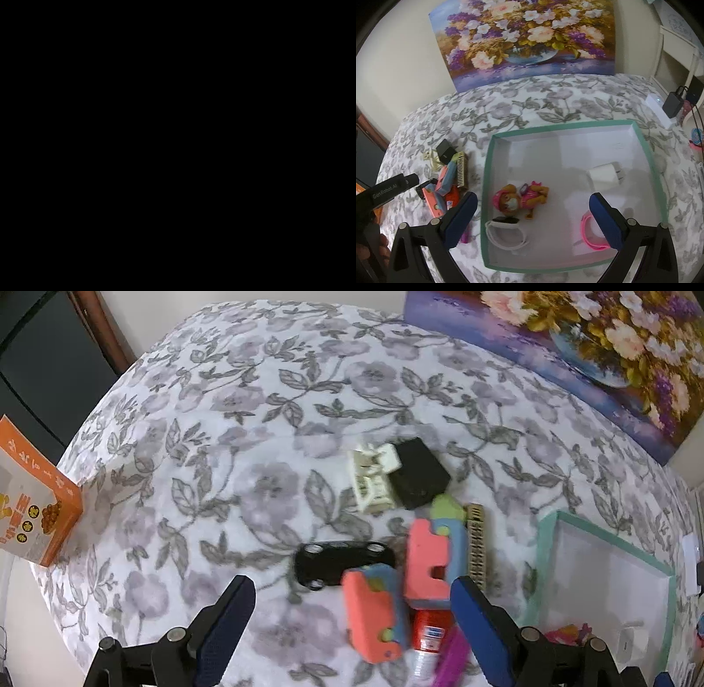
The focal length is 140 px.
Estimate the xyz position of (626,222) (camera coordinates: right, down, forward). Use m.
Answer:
(0.060, 0.048, 0.056)

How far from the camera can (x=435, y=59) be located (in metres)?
0.381

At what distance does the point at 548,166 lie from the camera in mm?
226

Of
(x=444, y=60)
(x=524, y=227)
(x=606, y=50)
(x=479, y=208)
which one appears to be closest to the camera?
(x=524, y=227)

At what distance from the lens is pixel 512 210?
0.170 metres

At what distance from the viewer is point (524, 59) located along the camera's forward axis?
0.378 metres

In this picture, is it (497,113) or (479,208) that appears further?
(497,113)

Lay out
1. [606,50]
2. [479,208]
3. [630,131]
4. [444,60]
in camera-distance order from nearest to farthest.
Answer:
[479,208]
[630,131]
[606,50]
[444,60]

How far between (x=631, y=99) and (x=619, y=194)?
0.924ft

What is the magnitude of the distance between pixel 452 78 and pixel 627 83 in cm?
63.8

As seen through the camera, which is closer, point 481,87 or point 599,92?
point 599,92

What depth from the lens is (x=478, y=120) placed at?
335mm

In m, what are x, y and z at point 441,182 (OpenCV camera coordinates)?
(-0.162, 0.072, 0.200)

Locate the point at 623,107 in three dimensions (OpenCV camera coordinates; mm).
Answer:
(240, -94, 280)

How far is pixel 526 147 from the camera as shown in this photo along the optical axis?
0.841 feet

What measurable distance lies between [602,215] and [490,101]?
38.2 cm

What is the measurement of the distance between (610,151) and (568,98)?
17.2cm

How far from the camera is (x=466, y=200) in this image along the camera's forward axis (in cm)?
8.6

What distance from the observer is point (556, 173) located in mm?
216

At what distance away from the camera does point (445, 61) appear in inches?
14.36

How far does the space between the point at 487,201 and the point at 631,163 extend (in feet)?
0.867

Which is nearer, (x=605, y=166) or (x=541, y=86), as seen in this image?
(x=605, y=166)

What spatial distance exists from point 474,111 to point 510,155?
203 millimetres
